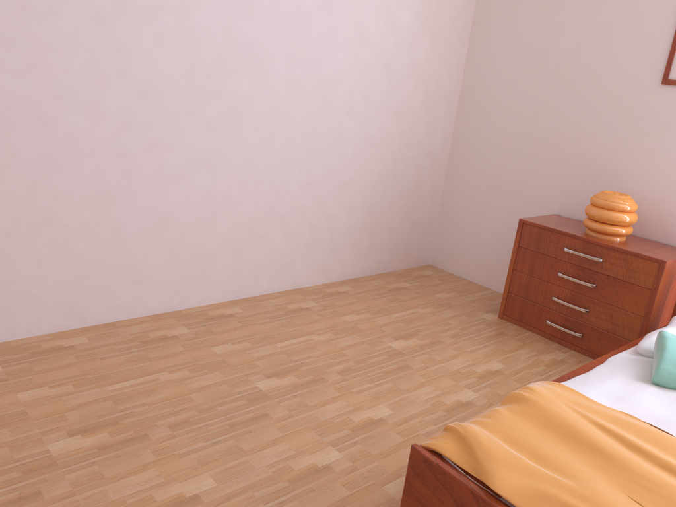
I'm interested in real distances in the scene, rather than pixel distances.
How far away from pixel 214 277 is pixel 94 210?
761 mm

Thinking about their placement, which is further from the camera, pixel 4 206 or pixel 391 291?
pixel 391 291

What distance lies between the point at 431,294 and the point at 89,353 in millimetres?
2103

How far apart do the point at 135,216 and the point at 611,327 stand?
2.46 m

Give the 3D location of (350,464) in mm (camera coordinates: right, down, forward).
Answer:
(42, 731, 2028)

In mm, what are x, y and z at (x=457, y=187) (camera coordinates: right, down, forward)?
(849, -473, 4169)

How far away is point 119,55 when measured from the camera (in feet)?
8.23

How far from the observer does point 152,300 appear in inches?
117

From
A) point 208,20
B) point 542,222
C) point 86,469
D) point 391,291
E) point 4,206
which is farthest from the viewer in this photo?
point 391,291

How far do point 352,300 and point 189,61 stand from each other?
1624 millimetres

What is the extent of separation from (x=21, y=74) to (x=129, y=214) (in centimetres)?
74

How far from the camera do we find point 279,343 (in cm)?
285

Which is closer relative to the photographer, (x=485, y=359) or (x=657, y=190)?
(x=485, y=359)

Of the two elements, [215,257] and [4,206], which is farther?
[215,257]

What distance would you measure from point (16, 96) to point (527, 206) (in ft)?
9.52

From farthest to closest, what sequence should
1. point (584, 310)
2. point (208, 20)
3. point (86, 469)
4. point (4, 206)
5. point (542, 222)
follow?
point (542, 222) → point (584, 310) → point (208, 20) → point (4, 206) → point (86, 469)

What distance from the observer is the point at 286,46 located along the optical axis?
304cm

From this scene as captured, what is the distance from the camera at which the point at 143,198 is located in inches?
109

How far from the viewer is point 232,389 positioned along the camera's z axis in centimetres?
240

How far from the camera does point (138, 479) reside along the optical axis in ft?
6.00

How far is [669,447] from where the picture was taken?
68.7 inches

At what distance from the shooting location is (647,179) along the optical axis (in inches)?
126

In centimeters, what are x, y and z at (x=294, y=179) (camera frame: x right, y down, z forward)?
(-25, -42, 334)
